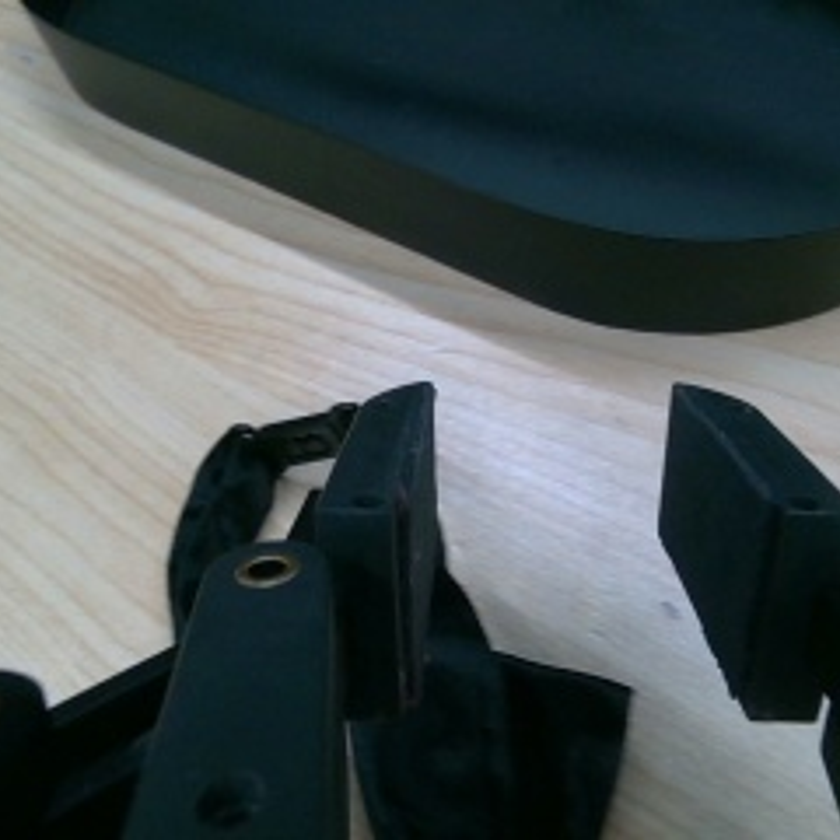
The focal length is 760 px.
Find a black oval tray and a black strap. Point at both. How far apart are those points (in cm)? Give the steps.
Black oval tray: at (572, 264), depth ≈ 16.1 cm
Black strap: at (225, 491), depth ≈ 15.4 cm
Offset in the image plane ≈ 8.5 cm
Depth offset = 16.1 - 15.4 = 0.7 cm
Straight-line distance = √(offset in the image plane² + depth offset²) = √(8.5² + 0.7²) = 8.5 cm
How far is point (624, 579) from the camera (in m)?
0.144
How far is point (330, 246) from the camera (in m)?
0.194
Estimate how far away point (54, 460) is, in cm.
16.7
